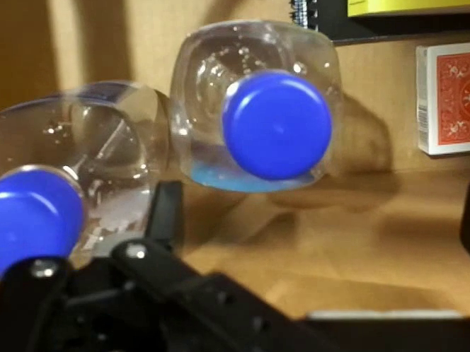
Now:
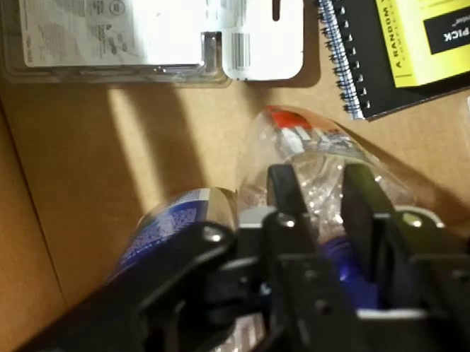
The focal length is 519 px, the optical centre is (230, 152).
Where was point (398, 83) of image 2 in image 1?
[350, 12]
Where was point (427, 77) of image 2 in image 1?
[380, 6]
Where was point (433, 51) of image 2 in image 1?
out of view
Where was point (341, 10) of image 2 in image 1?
out of view
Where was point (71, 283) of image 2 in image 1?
out of view
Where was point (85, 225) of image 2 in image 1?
out of view
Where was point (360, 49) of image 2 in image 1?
out of view
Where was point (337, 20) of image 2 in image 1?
out of view
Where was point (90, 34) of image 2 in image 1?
out of view
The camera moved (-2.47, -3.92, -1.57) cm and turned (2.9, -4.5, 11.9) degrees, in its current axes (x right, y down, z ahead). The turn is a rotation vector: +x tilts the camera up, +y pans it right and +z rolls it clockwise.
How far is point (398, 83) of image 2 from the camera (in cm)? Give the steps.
Same point in image 1: (350, 12)
Lens distortion: small
Without the rotation = (350, 12) rotated by (-2.9, 4.5, -11.9) degrees = (362, 11)
Disparity in y = 11 - 83 = -72 px
Pixels from centre = 11 - 152 = -141 px
Depth = (focal length * move down - pixels from centre * move ahead) / disparity = (519 * (-3.92) - (-141) * (-1.57)) / (-72) = (-2034.48 - 221.37) / (-72) = -2255.85 / (-72) = 31.3 cm
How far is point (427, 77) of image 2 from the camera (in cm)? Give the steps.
Same point in image 1: (380, 6)
Lens distortion: small
Without the rotation = (380, 6) rotated by (-2.9, 4.5, -11.9) degrees = (391, -1)
Disparity in y = -1 - 77 = -78 px
Pixels from centre = -1 - 152 = -153 px
Depth = (focal length * move down - pixels from centre * move ahead) / disparity = (519 * (-3.92) - (-153) * (-1.57)) / (-78) = (-2034.48 - 240.21) / (-78) = -2274.69 / (-78) = 29.2 cm
